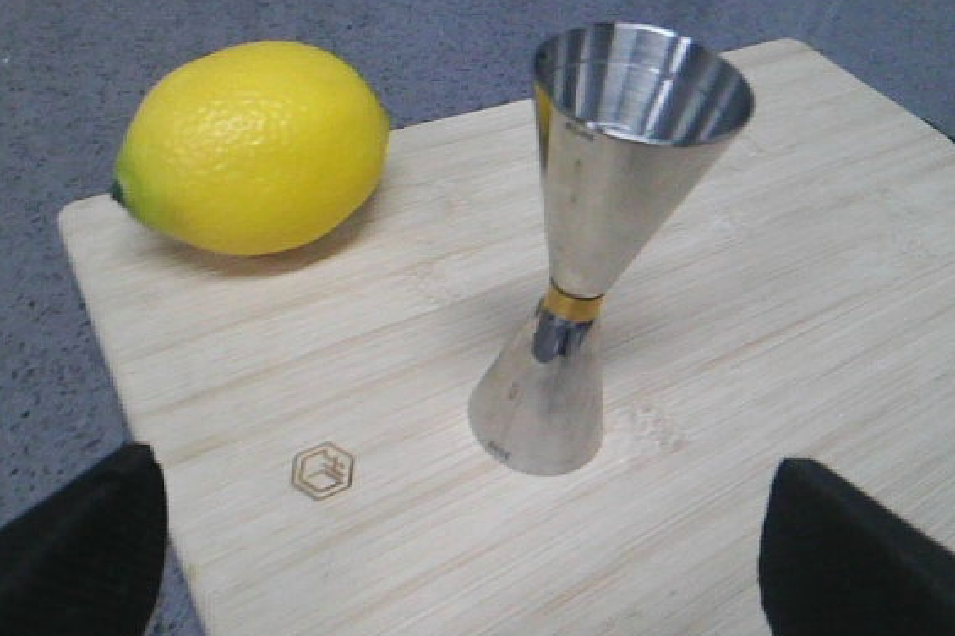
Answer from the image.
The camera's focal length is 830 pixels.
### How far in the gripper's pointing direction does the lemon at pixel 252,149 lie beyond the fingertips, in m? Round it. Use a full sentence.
To be level with the lemon at pixel 252,149, the gripper must still advance 0.14 meters.

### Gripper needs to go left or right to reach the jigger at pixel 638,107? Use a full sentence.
From the hand's current position, the jigger at pixel 638,107 is to the right.

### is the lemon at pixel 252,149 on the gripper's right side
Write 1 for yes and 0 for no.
0

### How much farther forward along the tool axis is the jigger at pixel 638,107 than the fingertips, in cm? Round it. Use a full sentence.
For the fingertips to be even with the jigger at pixel 638,107, the arm must advance 9 centimeters.

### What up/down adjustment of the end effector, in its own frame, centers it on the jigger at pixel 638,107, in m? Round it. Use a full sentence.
For the arm to point straight at the jigger at pixel 638,107, its up/down shift in the tool frame is 0.04 meters up.

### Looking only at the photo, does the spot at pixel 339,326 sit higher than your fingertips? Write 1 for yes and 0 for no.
1.

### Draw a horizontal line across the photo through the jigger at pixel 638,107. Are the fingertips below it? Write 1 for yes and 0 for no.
1.

